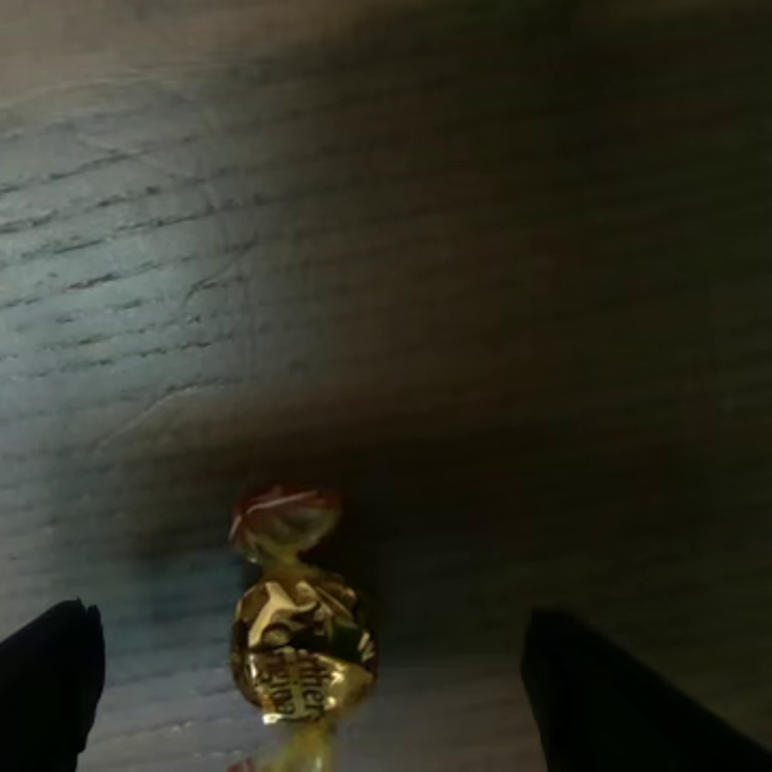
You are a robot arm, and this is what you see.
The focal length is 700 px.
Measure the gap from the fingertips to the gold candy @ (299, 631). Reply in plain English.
The gap from the gripper tips to the gold candy @ (299, 631) is around 0.5 cm.
